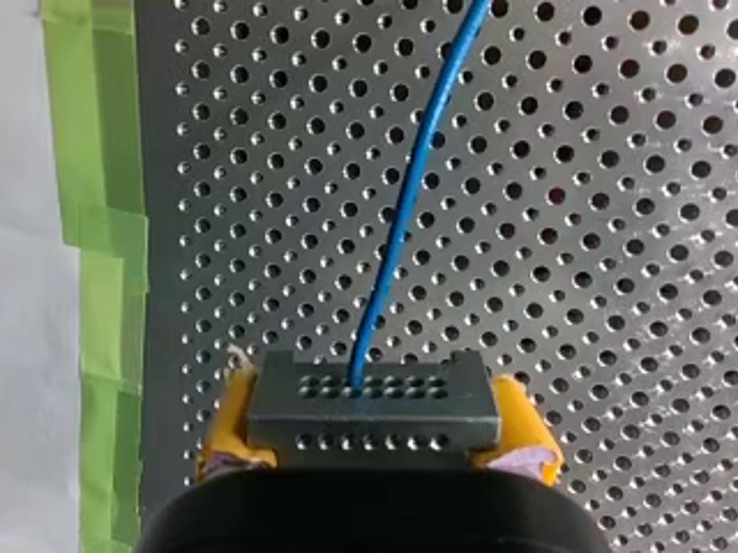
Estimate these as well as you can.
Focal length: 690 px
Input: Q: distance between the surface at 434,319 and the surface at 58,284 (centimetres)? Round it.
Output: About 22cm
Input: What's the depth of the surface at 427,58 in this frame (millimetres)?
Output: About 326mm
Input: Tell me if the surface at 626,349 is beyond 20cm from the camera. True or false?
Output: True
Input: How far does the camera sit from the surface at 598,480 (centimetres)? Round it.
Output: About 38cm
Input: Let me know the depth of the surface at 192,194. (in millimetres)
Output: About 371mm
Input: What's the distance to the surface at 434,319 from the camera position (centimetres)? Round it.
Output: About 37cm
